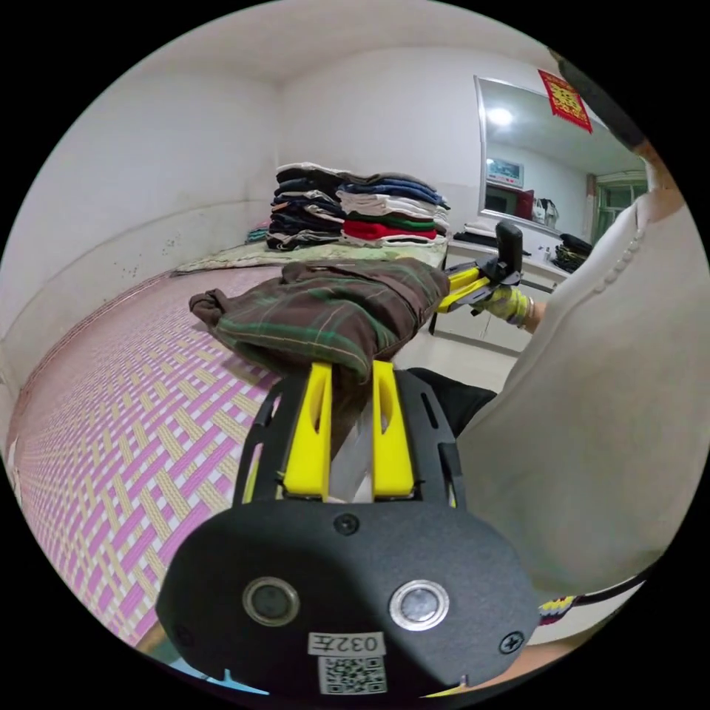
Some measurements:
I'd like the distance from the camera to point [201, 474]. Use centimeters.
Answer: 12.4 cm
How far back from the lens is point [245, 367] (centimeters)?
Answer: 24.1 cm
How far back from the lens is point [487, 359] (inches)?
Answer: 55.0 in
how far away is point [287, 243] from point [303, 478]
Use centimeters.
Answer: 107.5 cm
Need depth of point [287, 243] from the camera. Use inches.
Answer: 34.7 in
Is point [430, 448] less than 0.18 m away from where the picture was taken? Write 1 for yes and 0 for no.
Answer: 1
